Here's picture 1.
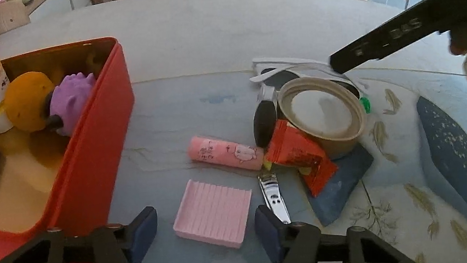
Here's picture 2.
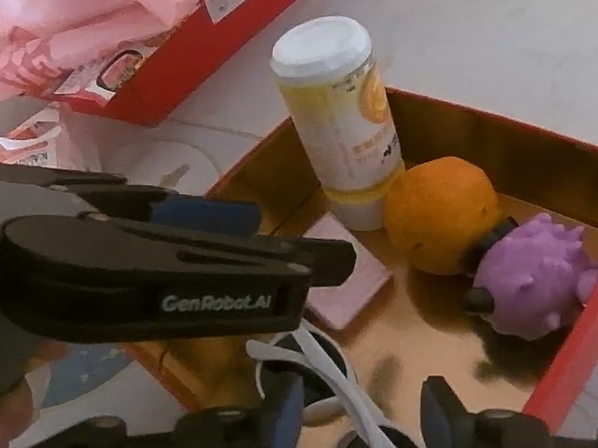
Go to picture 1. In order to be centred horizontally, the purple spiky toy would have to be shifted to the right.
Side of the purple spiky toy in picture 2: right.
